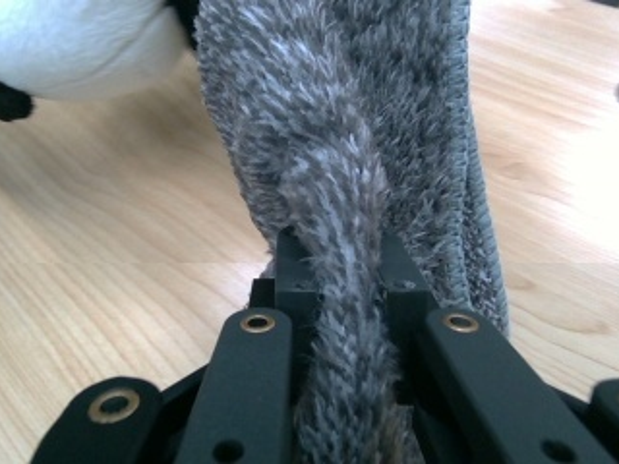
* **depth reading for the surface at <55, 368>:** 19.4 cm
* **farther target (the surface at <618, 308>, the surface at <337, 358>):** The surface at <618, 308>
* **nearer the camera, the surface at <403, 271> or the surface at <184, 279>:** The surface at <403, 271>
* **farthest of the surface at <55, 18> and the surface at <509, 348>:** The surface at <55, 18>
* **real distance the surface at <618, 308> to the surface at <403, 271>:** 16.0 cm
